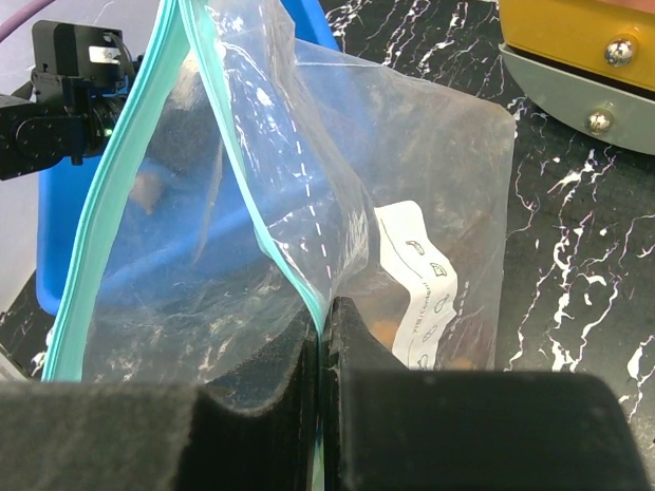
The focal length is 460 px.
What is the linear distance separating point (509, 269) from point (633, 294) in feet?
0.35

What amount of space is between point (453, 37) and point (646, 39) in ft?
0.95

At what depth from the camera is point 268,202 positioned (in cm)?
11.7

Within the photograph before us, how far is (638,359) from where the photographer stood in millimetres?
365

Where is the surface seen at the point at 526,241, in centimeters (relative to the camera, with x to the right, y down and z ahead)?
(19.5, -0.4, 43.9)

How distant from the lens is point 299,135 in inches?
4.99

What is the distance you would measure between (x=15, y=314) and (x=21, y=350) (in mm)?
64

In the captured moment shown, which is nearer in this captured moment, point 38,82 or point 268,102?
point 268,102

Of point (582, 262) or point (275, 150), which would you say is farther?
point (582, 262)

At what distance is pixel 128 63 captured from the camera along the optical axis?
0.46 m

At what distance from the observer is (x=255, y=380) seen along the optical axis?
0.269 ft

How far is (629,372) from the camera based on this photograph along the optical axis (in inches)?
14.35

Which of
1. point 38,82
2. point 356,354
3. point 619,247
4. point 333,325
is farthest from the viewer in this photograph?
point 38,82

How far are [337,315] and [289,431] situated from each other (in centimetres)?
5.1

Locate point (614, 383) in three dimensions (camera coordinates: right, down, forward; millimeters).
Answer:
(239, 116, 366)

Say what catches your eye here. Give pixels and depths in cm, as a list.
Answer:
- teal zipper (103, 216): 12.8 cm

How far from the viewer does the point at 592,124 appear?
1.299 ft

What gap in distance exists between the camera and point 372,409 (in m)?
0.04
